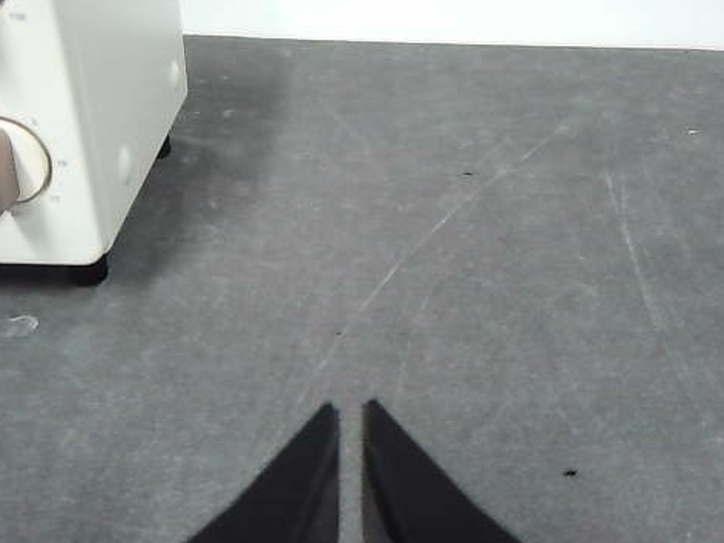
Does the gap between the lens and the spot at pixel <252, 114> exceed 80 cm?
No
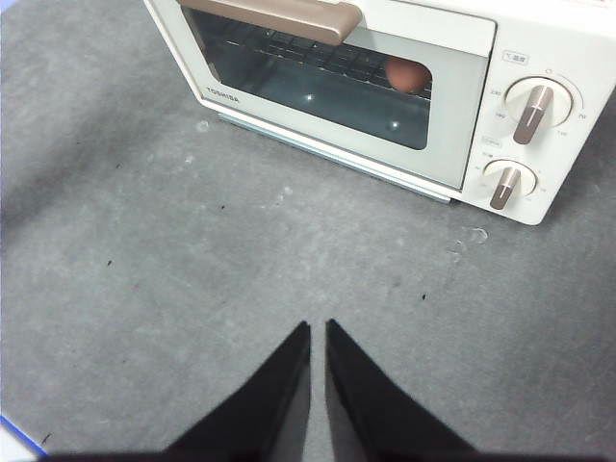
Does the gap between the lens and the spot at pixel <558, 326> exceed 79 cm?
No
